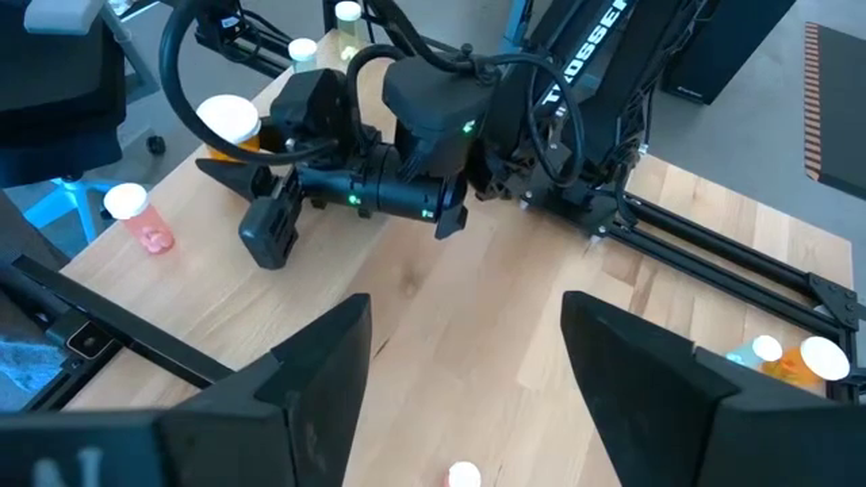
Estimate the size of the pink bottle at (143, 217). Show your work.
Actual span ≈ 6.3 cm
Opposite edges: (113, 188), (171, 245)
Span in the image = sqrt((171 - 113)^2 + (245 - 188)^2) = 81 px
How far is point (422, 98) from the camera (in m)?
0.270
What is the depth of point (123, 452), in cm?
3.4
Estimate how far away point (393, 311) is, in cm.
50.6
